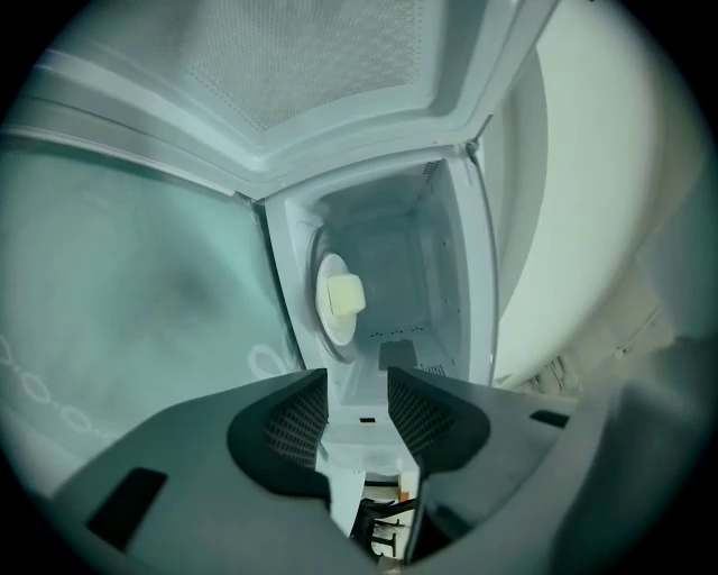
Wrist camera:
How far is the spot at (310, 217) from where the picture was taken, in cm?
Roughly 22.2 centimetres.
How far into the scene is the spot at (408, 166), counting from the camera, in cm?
It's about 14.6 centimetres away.
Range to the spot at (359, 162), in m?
0.144 metres or so.
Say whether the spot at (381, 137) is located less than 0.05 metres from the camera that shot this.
no
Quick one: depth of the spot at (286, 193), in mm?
167 millimetres from the camera.
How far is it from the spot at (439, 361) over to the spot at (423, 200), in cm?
Just about 27.4 centimetres.
